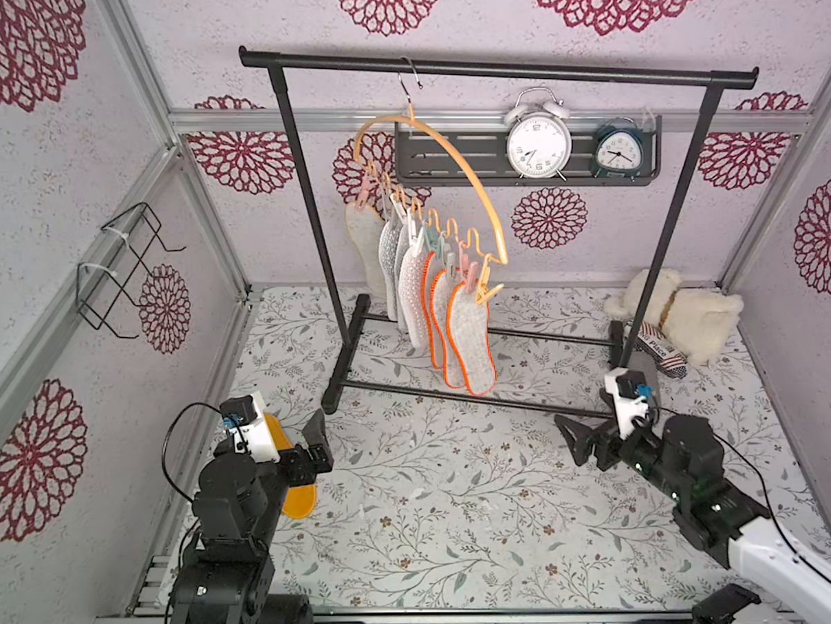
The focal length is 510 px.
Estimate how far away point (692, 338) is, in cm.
105.1
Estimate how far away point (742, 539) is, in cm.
56.4
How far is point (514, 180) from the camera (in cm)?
93.2
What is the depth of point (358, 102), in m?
0.938
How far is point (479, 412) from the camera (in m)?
1.019
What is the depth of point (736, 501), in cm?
60.7
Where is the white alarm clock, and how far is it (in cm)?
(537, 145), 88.7 cm
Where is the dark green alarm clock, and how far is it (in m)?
(619, 151), 0.917 m
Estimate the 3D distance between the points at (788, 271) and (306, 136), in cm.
101.5
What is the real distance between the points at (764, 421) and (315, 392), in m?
0.898
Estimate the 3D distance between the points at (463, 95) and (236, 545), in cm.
80.1
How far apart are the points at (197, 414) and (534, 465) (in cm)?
70.6
